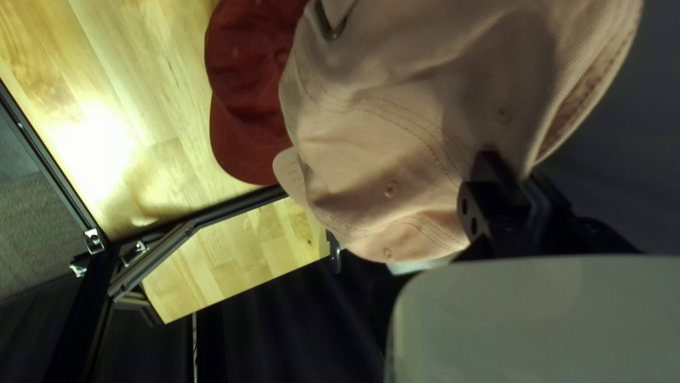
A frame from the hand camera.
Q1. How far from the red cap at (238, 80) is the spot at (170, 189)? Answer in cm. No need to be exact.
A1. around 22 cm

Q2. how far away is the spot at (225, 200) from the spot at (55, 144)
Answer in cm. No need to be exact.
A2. around 23 cm

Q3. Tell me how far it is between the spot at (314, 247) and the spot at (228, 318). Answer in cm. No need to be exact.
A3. around 44 cm

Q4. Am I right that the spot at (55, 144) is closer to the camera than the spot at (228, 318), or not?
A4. yes

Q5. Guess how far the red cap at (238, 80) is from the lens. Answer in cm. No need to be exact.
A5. around 43 cm

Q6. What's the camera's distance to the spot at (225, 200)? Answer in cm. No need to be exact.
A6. around 59 cm

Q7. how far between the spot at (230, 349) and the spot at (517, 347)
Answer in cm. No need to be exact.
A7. around 95 cm

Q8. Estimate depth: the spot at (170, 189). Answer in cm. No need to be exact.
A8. around 55 cm

